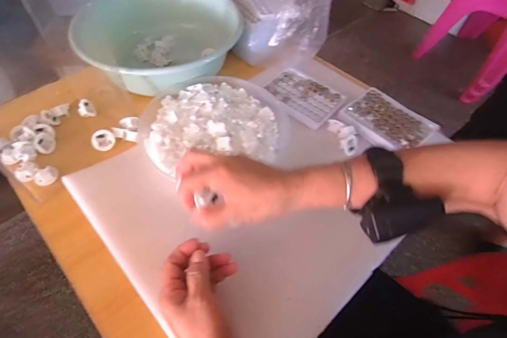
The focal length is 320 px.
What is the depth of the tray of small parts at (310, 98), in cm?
55.5
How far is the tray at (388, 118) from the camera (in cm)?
51.7
